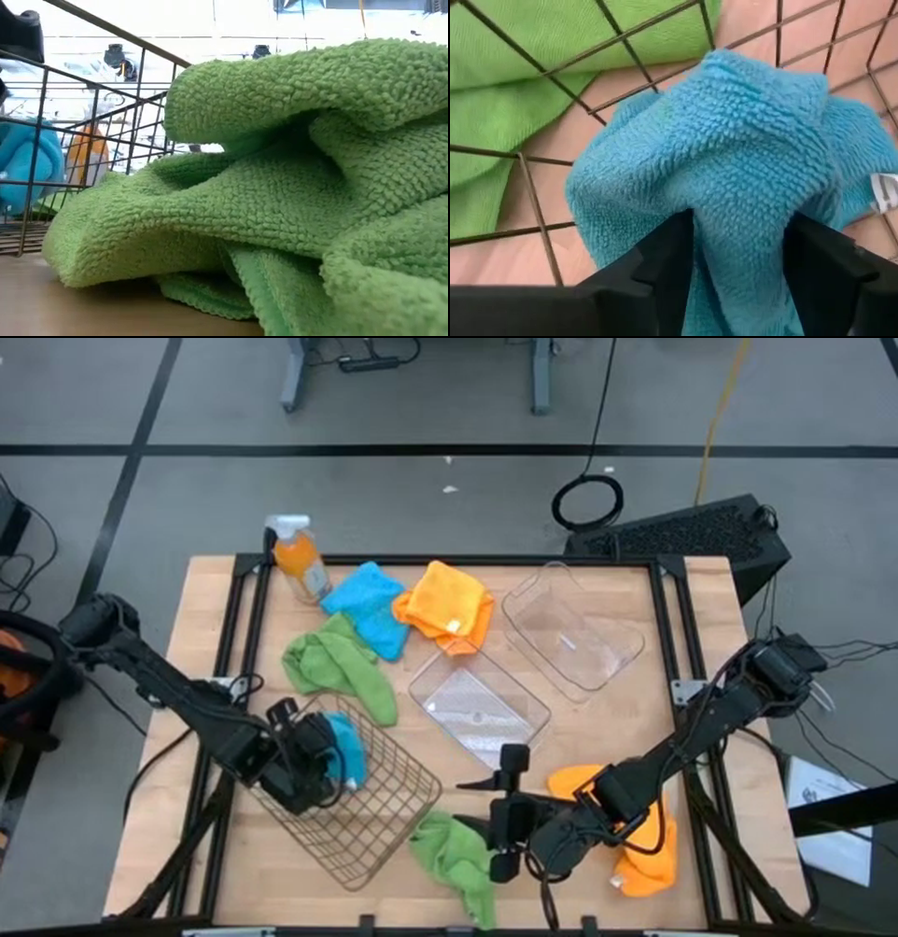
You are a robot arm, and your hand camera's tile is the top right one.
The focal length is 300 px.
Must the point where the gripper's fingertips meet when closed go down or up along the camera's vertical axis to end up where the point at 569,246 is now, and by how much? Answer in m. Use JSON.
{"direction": "down", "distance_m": 0.032}

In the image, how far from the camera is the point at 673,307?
0.075 m

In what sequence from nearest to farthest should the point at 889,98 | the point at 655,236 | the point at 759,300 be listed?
1. the point at 655,236
2. the point at 759,300
3. the point at 889,98

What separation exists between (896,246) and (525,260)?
0.240 meters

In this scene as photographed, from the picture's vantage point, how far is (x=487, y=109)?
0.669ft

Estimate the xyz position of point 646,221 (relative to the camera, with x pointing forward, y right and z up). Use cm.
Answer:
(11.6, -1.0, -2.0)

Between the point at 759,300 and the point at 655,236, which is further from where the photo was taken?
the point at 759,300

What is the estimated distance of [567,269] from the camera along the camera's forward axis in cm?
20.5

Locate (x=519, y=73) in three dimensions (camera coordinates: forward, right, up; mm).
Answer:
(204, -99, 60)

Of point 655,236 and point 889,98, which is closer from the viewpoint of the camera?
point 655,236

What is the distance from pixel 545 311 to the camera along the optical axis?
0.121ft

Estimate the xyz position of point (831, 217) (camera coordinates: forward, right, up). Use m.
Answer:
(0.091, 0.050, -0.016)

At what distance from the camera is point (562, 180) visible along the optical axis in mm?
214

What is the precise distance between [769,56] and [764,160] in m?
0.144

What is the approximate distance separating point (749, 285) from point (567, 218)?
14.8 centimetres

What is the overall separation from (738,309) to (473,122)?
0.192 metres

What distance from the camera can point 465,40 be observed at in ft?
0.631

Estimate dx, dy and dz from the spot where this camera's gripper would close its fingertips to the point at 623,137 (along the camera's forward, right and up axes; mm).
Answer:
(3, -39, 31)

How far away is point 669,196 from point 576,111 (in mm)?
145

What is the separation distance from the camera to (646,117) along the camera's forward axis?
0.355 ft

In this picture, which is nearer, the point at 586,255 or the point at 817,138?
the point at 817,138

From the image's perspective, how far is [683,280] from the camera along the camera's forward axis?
8.5 centimetres

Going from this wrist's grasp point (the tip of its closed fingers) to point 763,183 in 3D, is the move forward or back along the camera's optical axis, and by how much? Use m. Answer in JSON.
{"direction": "back", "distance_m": 0.023}

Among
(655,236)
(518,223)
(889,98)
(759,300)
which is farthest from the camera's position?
(518,223)

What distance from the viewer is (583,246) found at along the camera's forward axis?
8.07 inches

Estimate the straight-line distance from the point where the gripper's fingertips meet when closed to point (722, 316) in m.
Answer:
0.036
